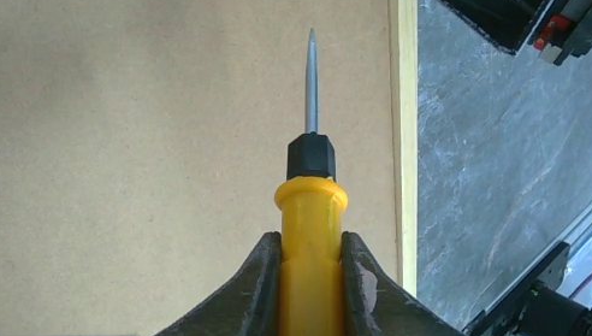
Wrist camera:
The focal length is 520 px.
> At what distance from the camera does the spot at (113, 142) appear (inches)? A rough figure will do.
The depth is 8 in.
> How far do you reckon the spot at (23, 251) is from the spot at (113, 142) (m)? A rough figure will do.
Looks like 0.05 m.
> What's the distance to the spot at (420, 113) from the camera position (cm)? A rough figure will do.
I'd estimate 33 cm.
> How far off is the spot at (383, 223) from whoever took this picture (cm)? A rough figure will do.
About 34 cm from the camera.
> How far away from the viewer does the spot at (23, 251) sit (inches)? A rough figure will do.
About 7 in.
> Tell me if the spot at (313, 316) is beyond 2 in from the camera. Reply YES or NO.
YES
